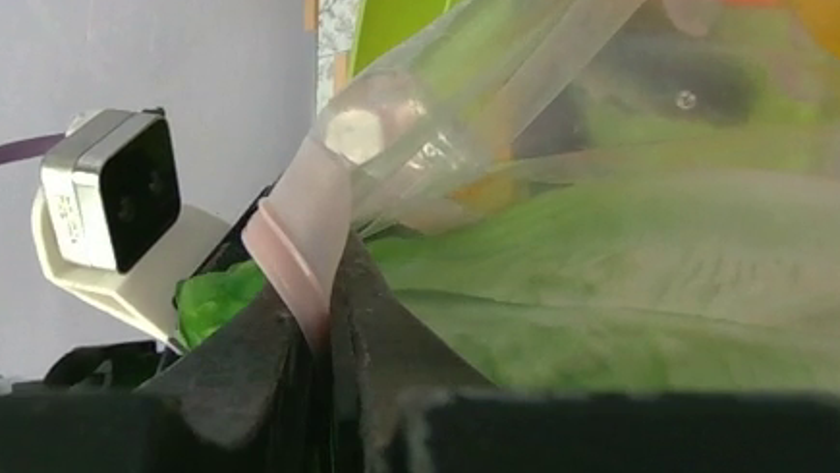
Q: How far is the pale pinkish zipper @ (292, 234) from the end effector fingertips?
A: 2.9 centimeters
